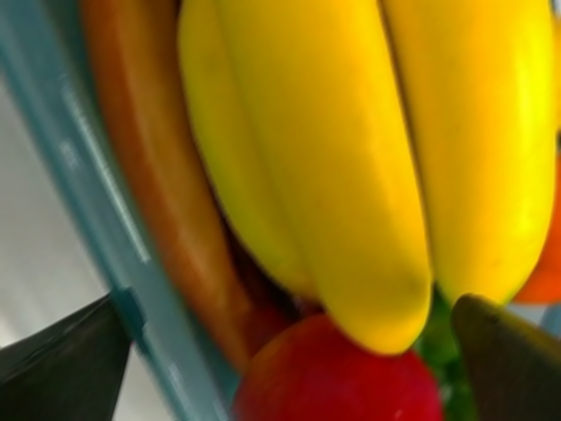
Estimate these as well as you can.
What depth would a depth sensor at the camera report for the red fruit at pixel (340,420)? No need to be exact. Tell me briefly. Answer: Roughly 16 centimeters from the viewpoint.
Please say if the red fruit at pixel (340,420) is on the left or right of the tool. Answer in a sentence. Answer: Pretty sure it's right.
